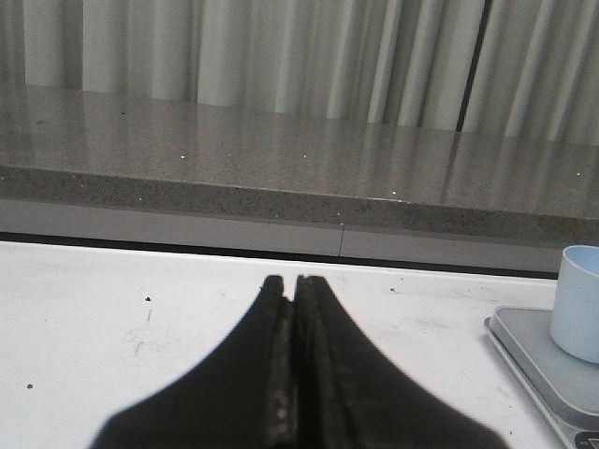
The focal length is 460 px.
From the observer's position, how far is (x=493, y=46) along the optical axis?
105.2 cm

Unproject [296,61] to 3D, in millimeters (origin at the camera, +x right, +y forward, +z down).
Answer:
(-9, 1044, -324)

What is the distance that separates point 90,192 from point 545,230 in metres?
0.578

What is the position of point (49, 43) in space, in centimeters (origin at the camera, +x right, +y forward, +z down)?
(-56.0, 103.2, -35.7)

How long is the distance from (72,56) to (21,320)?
0.830 m

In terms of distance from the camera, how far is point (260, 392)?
0.218 ft

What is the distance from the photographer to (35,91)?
3.329 ft

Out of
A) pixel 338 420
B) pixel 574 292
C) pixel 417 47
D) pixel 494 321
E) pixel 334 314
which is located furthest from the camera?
pixel 417 47

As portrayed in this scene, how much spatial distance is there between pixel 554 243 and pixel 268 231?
379mm

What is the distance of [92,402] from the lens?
1.129 ft

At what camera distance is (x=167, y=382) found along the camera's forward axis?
0.373 metres

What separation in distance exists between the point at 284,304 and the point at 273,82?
39.61 inches

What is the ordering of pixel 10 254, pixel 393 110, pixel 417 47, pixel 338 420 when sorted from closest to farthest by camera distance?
pixel 338 420
pixel 10 254
pixel 417 47
pixel 393 110

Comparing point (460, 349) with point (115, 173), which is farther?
point (115, 173)

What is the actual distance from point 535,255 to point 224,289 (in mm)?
425

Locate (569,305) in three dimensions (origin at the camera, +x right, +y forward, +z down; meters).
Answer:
(0.230, 0.395, 0.087)

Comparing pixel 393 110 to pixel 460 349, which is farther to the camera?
pixel 393 110

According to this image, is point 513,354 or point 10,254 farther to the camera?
point 10,254

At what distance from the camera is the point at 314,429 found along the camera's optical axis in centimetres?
7.4

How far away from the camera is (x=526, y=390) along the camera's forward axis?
0.413 meters

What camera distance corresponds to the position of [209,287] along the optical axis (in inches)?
20.39

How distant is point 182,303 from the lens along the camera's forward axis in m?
0.482

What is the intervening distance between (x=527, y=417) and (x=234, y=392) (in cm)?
40.0
